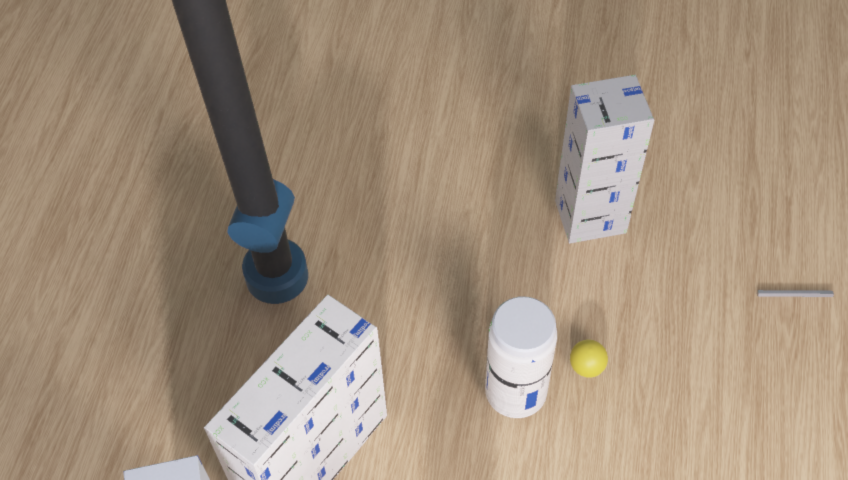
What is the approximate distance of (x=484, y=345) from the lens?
1185 mm

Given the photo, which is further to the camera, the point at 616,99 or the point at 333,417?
the point at 616,99

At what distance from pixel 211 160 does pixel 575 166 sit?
45.2 centimetres

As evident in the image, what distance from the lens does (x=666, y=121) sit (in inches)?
53.12

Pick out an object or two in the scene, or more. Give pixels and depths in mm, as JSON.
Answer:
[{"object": "ball", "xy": [588, 358], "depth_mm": 1132}]

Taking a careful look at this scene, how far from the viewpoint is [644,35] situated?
4.686ft

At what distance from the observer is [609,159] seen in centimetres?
113.0

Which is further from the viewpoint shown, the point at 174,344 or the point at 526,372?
the point at 174,344

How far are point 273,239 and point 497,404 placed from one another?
284 mm

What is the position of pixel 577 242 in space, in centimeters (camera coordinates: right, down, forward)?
(17.6, 0.3, 125.5)

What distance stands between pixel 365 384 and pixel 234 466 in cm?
14.5

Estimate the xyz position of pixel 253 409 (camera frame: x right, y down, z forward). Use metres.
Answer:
(-0.146, 0.145, 0.938)

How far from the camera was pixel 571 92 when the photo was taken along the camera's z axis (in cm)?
112.0

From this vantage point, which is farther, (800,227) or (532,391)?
(800,227)

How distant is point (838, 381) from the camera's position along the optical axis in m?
1.15

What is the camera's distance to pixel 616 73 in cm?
139.4

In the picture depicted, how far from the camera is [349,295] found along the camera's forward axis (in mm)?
1222

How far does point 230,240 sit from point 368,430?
29.6 centimetres
